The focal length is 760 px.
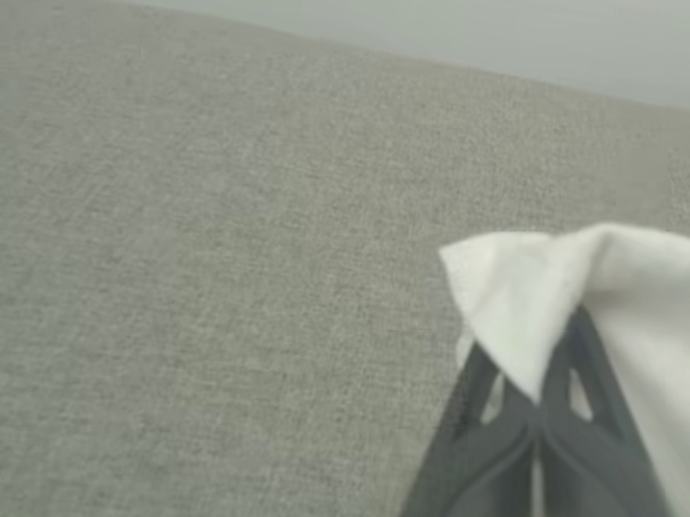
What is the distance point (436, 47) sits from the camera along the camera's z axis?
0.543m

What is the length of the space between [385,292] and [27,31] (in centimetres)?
22.5

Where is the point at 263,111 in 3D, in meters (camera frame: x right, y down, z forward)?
(-0.030, -0.057, 0.314)

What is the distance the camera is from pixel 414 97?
33.8 centimetres

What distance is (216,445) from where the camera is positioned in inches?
7.25

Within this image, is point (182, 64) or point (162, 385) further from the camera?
point (182, 64)

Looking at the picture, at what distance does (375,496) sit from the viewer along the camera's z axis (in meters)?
0.172

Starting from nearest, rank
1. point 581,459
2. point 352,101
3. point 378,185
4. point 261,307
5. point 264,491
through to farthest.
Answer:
1. point 581,459
2. point 264,491
3. point 261,307
4. point 378,185
5. point 352,101

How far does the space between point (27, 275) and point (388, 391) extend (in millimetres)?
102

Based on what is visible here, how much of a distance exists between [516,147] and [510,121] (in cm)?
2.8

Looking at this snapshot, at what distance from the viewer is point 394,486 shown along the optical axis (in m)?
0.174

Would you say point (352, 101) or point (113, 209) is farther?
point (352, 101)

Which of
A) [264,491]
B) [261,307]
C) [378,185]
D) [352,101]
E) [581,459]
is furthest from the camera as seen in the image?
[352,101]

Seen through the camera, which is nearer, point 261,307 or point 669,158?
point 261,307

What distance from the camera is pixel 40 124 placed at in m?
0.293

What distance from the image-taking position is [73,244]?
0.784 feet

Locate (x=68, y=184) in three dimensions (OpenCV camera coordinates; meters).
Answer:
(-0.082, -0.023, 0.263)

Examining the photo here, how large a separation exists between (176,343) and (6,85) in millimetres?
159

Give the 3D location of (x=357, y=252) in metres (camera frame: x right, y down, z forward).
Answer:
(0.004, -0.002, 0.240)

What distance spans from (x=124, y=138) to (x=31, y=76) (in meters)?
0.062

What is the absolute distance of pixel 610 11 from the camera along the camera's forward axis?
496mm

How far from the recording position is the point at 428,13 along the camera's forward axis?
532 millimetres

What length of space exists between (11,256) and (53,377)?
49 millimetres
